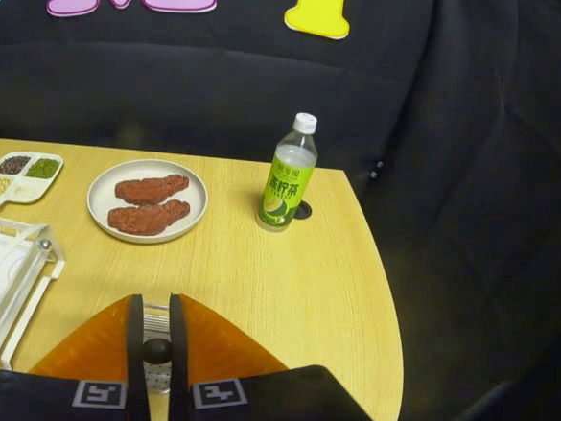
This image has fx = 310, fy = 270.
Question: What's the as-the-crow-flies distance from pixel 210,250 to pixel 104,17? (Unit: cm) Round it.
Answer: 54

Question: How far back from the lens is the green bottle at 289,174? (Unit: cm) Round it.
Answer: 43

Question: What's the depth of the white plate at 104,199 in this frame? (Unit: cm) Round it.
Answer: 45

